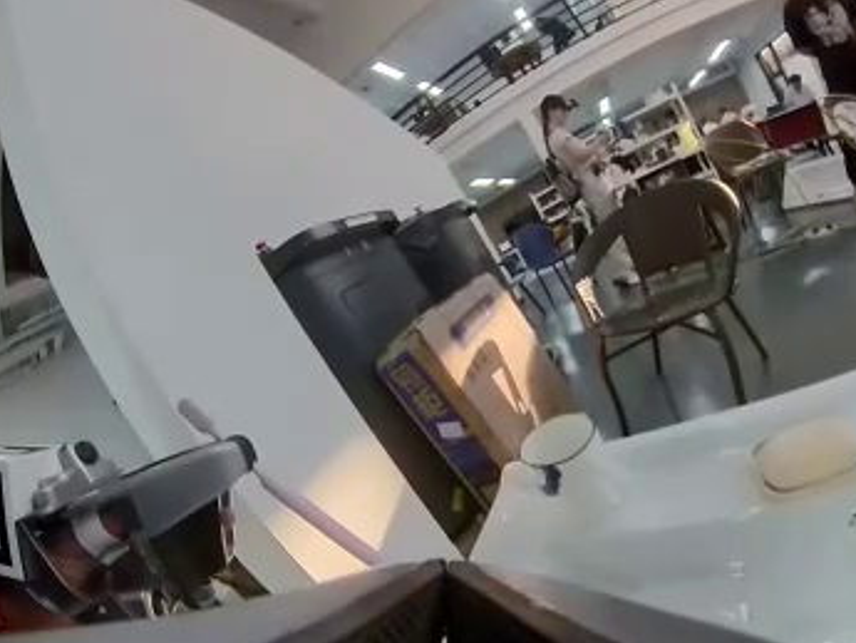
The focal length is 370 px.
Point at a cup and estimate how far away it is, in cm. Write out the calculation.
Location: (559, 443)
Opposite edges: (542, 483), (602, 453)
Span in the image = √((602 − 542)² + (483 − 453)²) = 67 px
True span ≈ 5.9 cm
Distance from the camera = focal length × true span ÷ span in the image = 370 × 5.9 ÷ 67 = 32.6 cm
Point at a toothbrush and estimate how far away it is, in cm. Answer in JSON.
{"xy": [326, 525], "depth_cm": 49.3}
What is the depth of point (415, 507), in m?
0.65
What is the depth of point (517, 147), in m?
5.15
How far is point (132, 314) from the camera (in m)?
0.36
